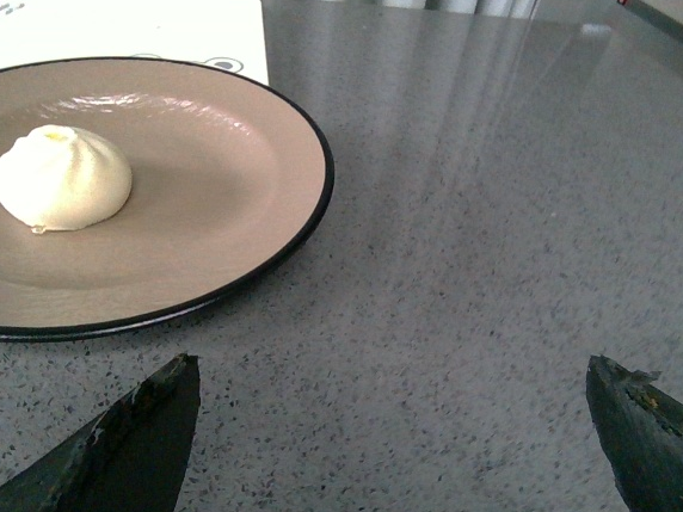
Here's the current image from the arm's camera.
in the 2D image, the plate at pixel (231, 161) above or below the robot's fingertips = above
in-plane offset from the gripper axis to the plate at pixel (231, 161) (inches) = left by 3.0; down by 0.8
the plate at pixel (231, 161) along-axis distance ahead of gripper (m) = 0.202
